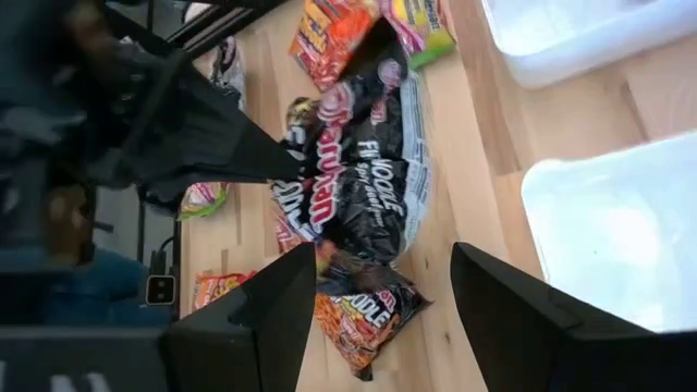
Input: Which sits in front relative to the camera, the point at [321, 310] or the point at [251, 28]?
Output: the point at [321, 310]
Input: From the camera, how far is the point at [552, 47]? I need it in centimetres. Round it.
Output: 28 centimeters
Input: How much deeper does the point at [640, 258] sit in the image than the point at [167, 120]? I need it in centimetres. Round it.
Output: 11 centimeters
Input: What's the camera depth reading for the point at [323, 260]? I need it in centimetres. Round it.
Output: 17 centimeters
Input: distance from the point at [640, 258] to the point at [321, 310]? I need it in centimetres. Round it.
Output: 30 centimeters
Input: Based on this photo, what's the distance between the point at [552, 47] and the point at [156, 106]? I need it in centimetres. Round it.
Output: 29 centimeters
